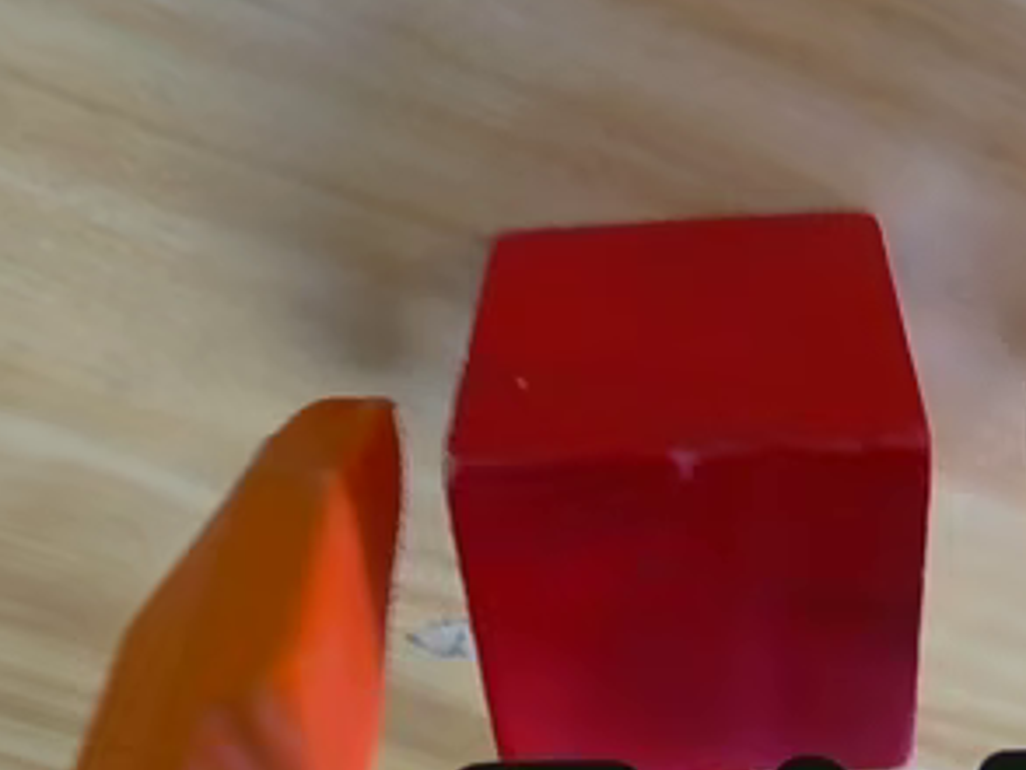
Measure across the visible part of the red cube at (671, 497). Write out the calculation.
True size ≈ 3.8 cm
Edges: (450, 505), (930, 488)
Size in pixels = √((930 - 450)² + (505 - 488)²) = 480 px
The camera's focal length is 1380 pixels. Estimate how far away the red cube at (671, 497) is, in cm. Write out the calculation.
Depth = focal length × true size / size in pixels = 1380 × 3.8 / 480 = 10.9 cm
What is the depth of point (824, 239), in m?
0.138
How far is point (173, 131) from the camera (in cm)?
14.0
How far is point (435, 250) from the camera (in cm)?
14.7
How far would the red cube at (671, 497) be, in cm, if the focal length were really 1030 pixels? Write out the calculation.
Depth = focal length × true size / size in pixels = 1030 × 3.8 / 480 = 8.2 cm
